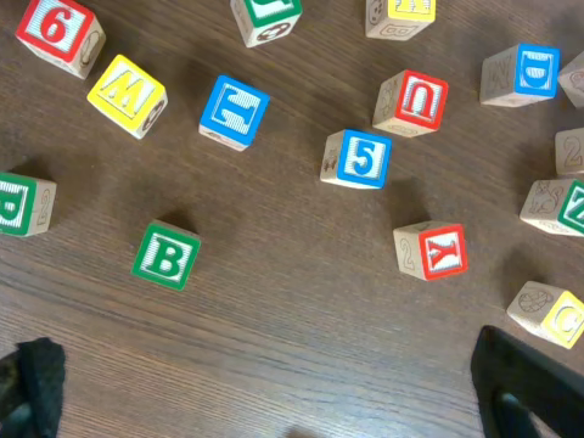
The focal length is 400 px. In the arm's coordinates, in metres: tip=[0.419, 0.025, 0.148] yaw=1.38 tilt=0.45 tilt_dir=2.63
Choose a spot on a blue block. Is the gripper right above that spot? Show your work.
Blue block: pixel (237, 104)
Spot straight below the gripper: (216, 264)
Gap right in the image ~ 0.009 m
Gap up in the image ~ 0.094 m
Image right, in the arm's axes = (cos(yaw), sin(yaw)) = (cos(1.38), sin(1.38)) = (0.190, 0.982)
Image up, in the arm's axes = (-sin(yaw), cos(yaw)) = (-0.982, 0.190)
Move = gap right * image right + gap up * image up = 0.009 * (0.190, 0.982) + 0.094 * (-0.982, 0.190) = (-0.091, 0.027) m
New position = tip + move = (0.419, 0.025) + (-0.091, 0.027) = (0.328, 0.052) m
Length of the move = sqrt((-0.091)**2 + 0.027**2) = 0.095 m
Lined up (within 0.02 m)? 0.095 >= 0.02, so no
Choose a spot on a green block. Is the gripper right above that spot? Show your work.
Green block: pixel (170, 247)
Spot straight below the gripper: (216, 264)
Gap right in the image ~ -0.026 m
Gap up in the image ~ 0.014 m
Image right, in the arm's axes = (cos(yaw), sin(yaw)) = (cos(1.38), sin(1.38)) = (0.190, 0.982)
Image up, in the arm's axes = (-sin(yaw), cos(yaw)) = (-0.982, 0.190)
Move = gap right * image right + gap up * image up = -0.026 * (0.190, 0.982) + 0.014 * (-0.982, 0.190) = (-0.019, -0.023) m
New position = tip + move = (0.419, 0.025) + (-0.019, -0.023) = (0.400, 0.002) m
Length of the move = sqrt((-0.019)**2 + (-0.023)**2) = 0.030 m
Lined up (within 0.02 m)? 0.030 >= 0.02, so no
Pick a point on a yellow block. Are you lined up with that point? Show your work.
Yellow block: pixel (124, 96)
Spot straight below the gripper: (216, 264)
Gap right in the image ~ -0.051 m
Gap up in the image ~ 0.095 m
Image right, in the arm's axes = (cos(yaw), sin(yaw)) = (cos(1.38), sin(1.38)) = (0.190, 0.982)
Image up, in the arm's axes = (-sin(yaw), cos(yaw)) = (-0.982, 0.190)
Move = gap right * image right + gap up * image up = -0.051 * (0.190, 0.982) + 0.095 * (-0.982, 0.190) = (-0.103, -0.032) m
New position = tip + move = (0.419, 0.025) + (-0.103, -0.032) = (0.316, -0.007) m
Length of the move = sqrt((-0.103)**2 + (-0.032)**2) = 0.108 m
Lined up (within 0.02 m)? 0.108 >= 0.02, so no
